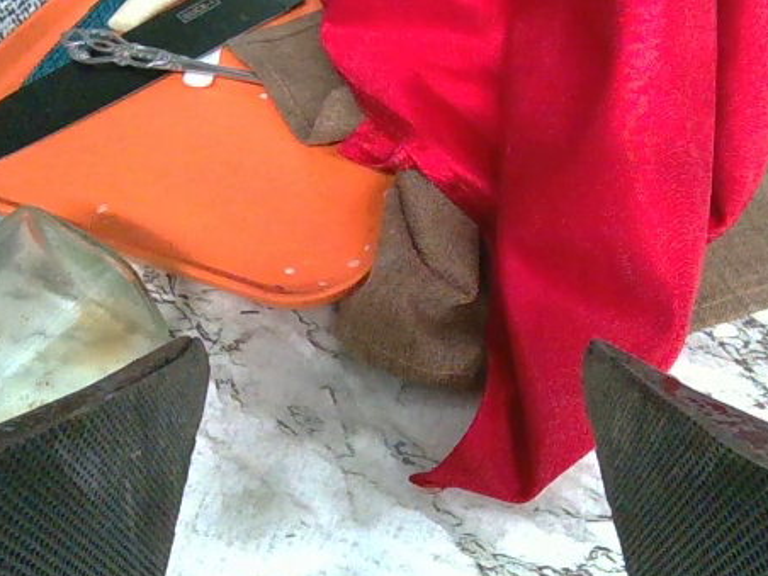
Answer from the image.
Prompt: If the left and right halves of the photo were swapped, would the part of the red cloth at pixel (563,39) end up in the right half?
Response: no

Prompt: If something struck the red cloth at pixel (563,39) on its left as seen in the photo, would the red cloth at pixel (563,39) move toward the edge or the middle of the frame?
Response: the edge

